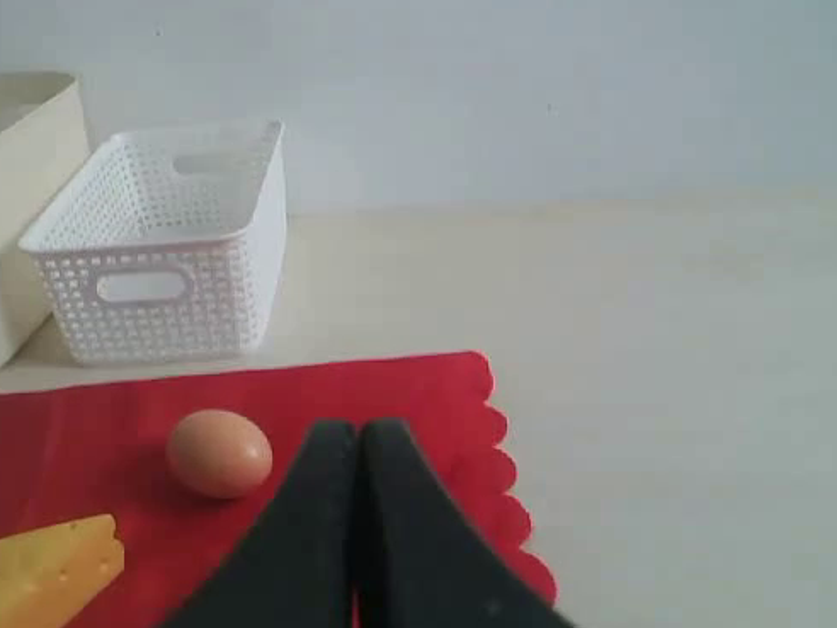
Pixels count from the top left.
Prompt: how far is the yellow cheese wedge near 21,586 off the gripper centerline, left or right (millimetres)? Digits only. Positive means right.
Response: -137

Prompt: Does the TCP fall short of the brown egg near 216,451 after 600 mm along its heading?
Response: no

Prompt: How far should I advance the hand so its fingertips are level with the yellow cheese wedge near 21,586 (millimetres)? Digits only.
Response: 180

Prompt: On the wrist camera, does the arm need to shift up or down to be pointed dead at the yellow cheese wedge near 21,586?
Response: down

Prompt: The gripper needs to line up with the brown egg near 216,451; what side-to-side move does that take (millimetres)? Digits only. Positive means right.
Response: -65

